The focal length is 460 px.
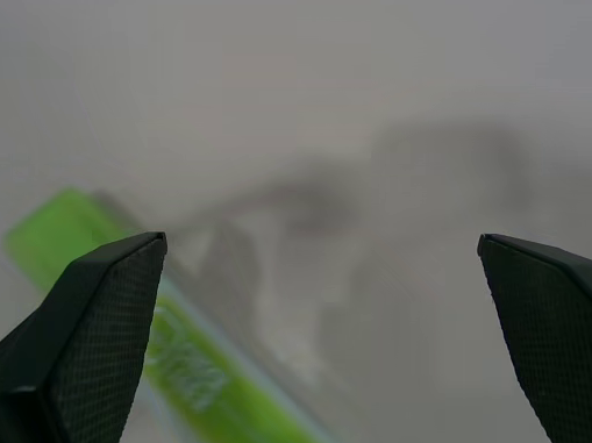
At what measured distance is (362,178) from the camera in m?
0.136

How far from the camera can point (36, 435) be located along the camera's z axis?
58 millimetres

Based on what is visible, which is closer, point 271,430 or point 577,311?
point 577,311

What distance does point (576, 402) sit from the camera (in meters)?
0.071

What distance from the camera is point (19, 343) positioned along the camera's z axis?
0.201 feet

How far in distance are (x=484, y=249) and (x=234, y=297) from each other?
0.065m

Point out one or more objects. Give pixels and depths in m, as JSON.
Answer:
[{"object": "green highlighter", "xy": [193, 366], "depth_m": 0.120}]

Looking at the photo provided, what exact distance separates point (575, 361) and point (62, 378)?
0.074 meters

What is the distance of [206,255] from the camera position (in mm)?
130

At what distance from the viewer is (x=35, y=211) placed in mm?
124

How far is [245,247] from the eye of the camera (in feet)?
0.430

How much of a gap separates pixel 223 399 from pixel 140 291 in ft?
0.154

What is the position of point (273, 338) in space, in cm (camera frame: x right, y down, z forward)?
(-0.6, 3.1, 12.4)

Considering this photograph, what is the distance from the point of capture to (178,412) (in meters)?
0.116

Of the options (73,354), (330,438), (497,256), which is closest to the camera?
(73,354)

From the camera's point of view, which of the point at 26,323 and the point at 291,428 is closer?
the point at 26,323

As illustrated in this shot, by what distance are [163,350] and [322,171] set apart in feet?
0.220

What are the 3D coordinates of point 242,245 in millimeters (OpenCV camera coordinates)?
(-15, 7, 131)
